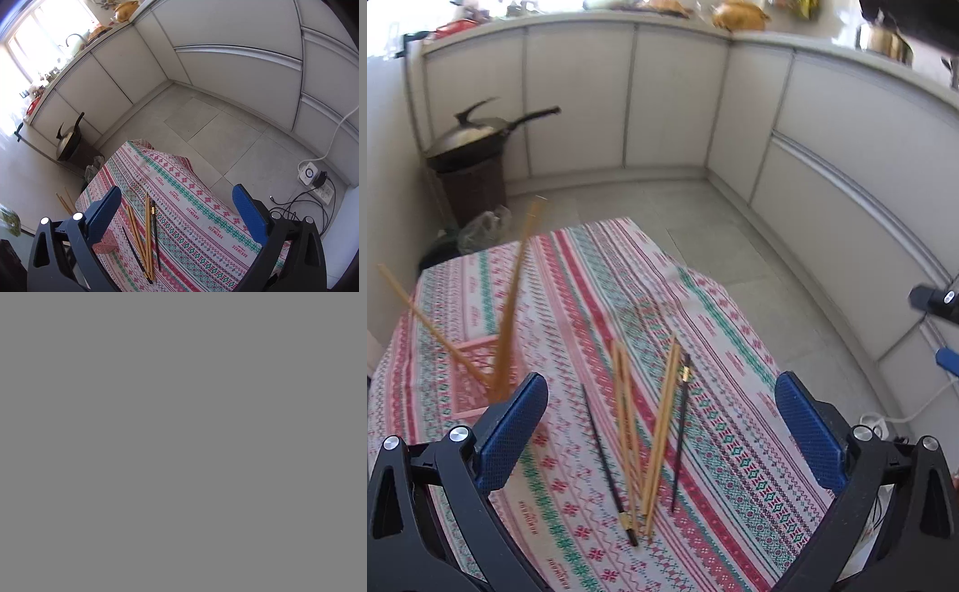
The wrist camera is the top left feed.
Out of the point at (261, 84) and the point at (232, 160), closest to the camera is the point at (261, 84).
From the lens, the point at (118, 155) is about 55 cm away.
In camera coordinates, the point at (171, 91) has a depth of 118 cm.
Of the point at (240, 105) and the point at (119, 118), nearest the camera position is the point at (240, 105).
